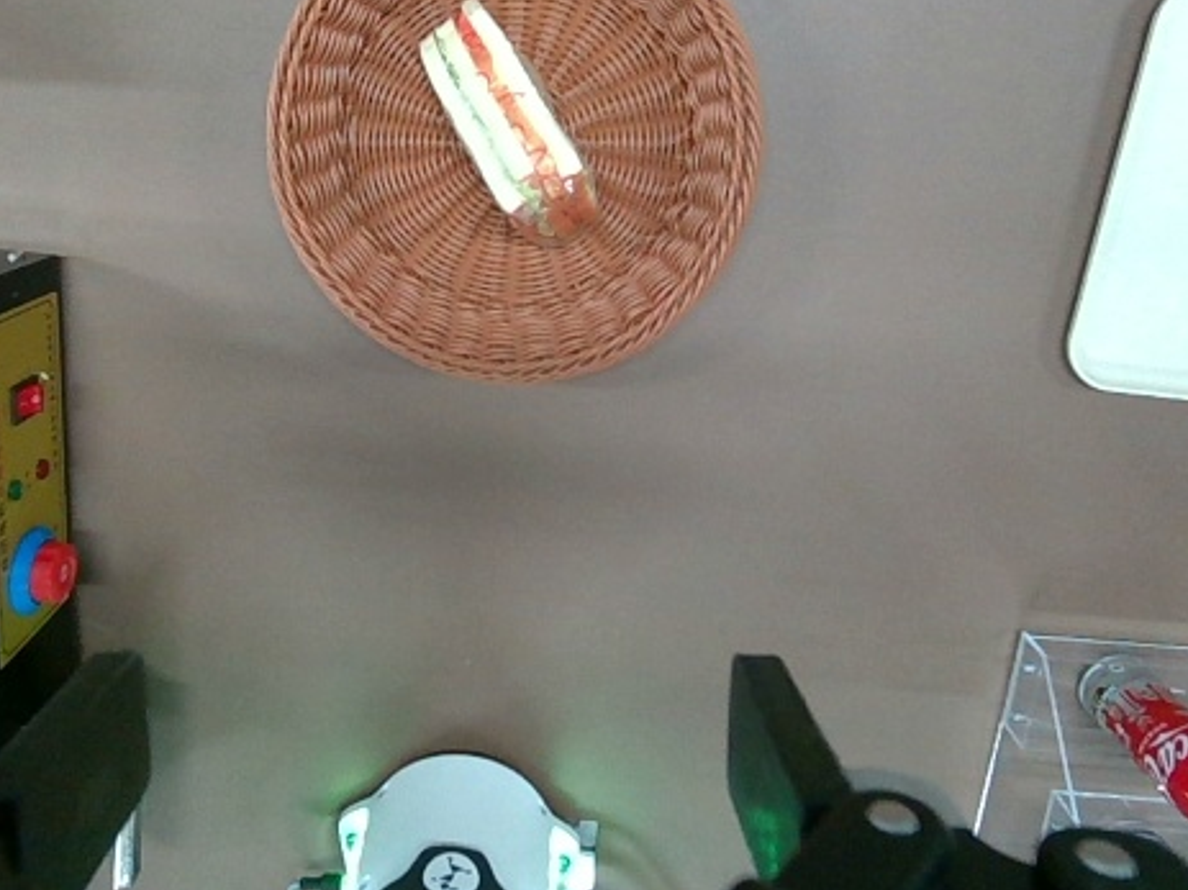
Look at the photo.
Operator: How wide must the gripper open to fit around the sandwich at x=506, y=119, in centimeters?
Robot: 5.0 cm
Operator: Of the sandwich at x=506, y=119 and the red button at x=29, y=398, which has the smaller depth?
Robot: the sandwich
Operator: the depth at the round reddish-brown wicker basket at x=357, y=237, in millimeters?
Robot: 642 mm
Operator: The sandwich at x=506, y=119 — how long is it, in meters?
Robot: 0.143 m
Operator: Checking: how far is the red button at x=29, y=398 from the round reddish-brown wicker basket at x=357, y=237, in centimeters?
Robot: 23.7 cm
